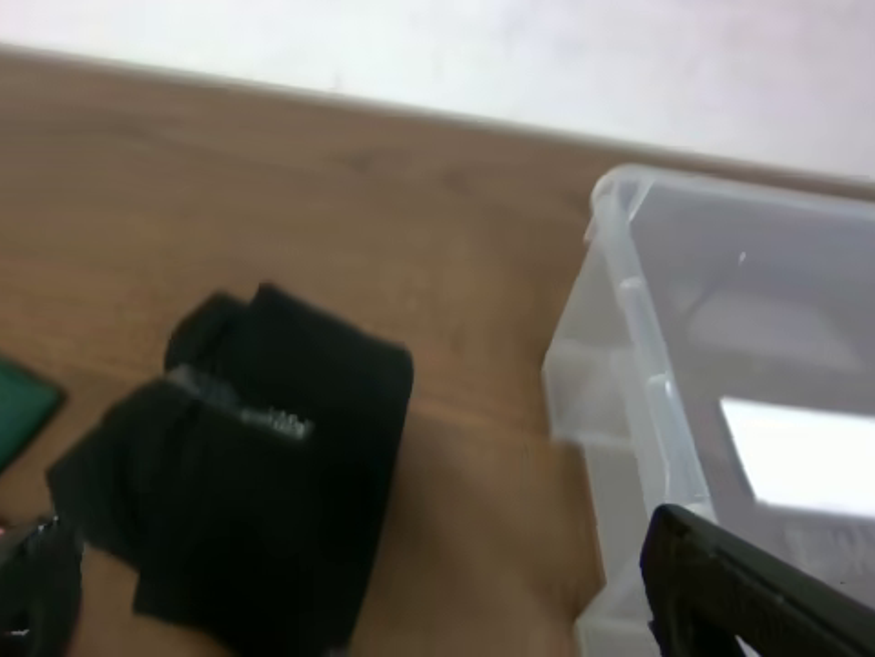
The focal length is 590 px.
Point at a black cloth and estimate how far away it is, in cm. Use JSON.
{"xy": [232, 504], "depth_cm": 26.0}
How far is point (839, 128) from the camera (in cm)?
53.9
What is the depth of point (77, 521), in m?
0.256
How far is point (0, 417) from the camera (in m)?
0.300
